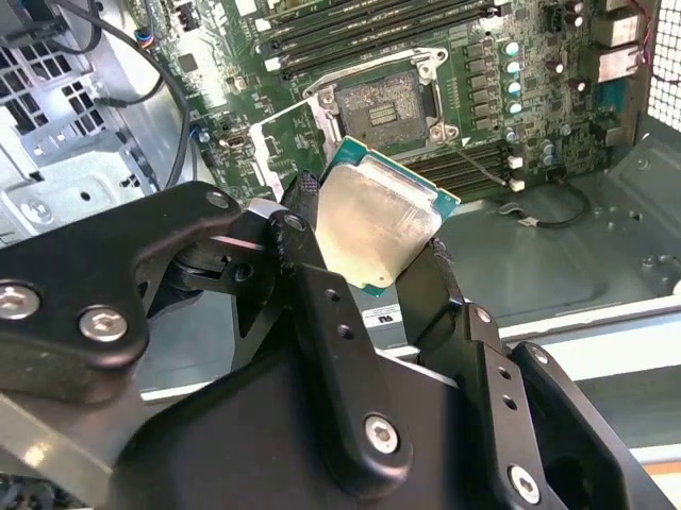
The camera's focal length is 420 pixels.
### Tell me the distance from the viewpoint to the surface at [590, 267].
259 mm.

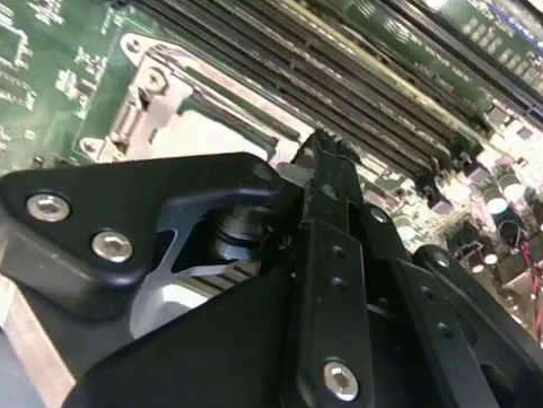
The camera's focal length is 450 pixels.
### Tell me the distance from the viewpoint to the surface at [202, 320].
72 mm.

